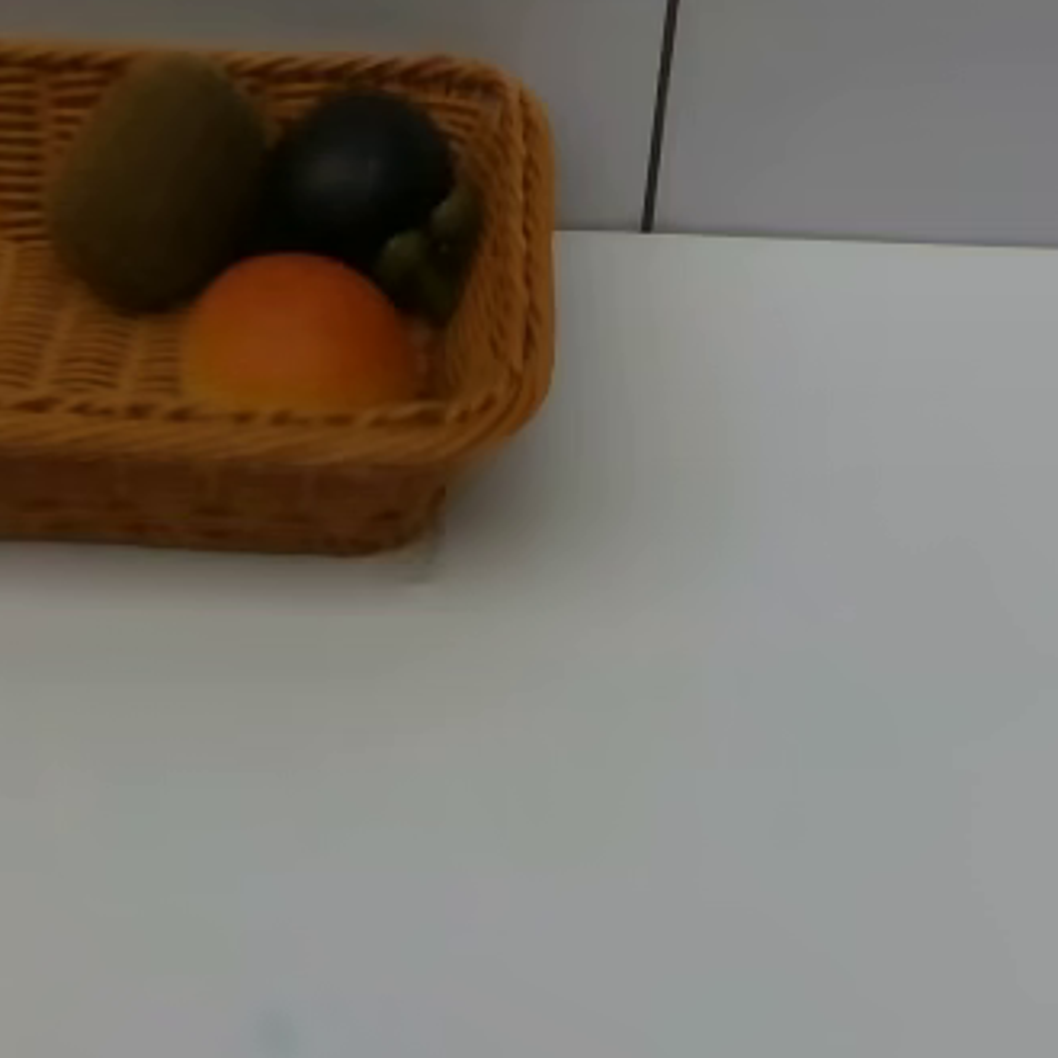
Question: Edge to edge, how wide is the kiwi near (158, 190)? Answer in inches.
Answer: Approx. 2.5 in

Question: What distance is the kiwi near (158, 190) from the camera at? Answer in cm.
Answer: Approx. 65.4 cm

